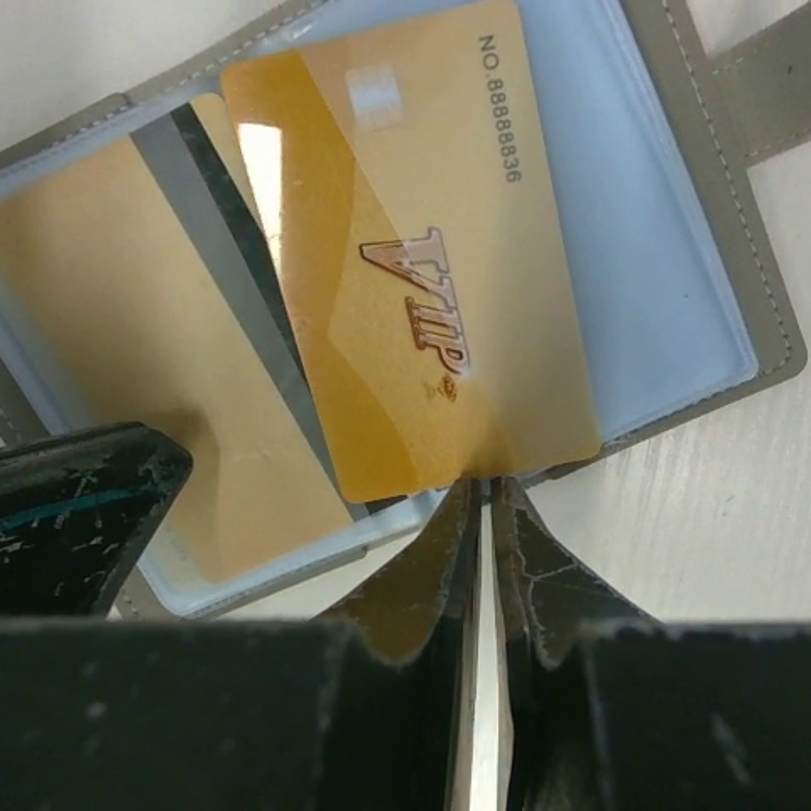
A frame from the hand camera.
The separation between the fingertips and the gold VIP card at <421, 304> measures 4.0 cm.
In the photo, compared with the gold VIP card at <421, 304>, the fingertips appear lower.
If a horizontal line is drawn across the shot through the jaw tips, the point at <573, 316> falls above it.
